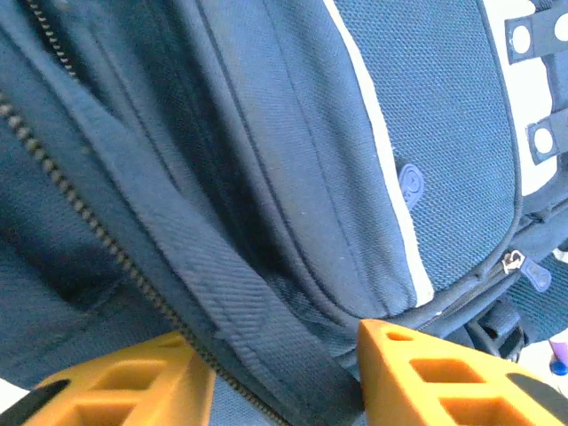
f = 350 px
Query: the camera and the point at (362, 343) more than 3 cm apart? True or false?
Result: true
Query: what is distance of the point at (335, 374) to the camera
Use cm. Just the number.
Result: 8.1
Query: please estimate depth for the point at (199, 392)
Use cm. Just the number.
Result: 6.2
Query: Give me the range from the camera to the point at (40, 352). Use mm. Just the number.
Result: 90
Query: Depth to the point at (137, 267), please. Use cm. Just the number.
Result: 6.1
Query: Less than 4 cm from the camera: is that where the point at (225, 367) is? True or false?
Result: false
